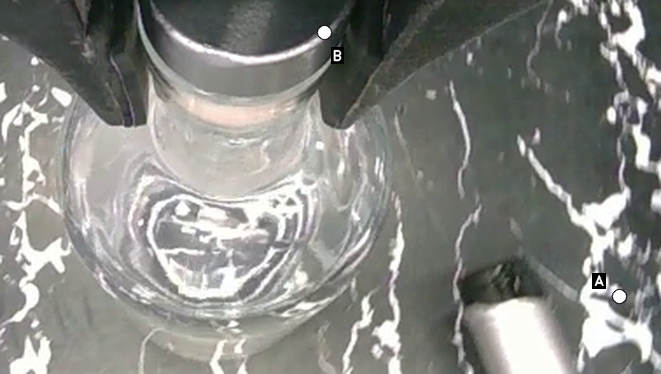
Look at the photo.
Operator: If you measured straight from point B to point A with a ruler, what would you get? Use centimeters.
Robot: Roughly 27.2 cm in a straight line.
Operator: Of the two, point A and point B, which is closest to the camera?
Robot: It looks like point B is nearer.
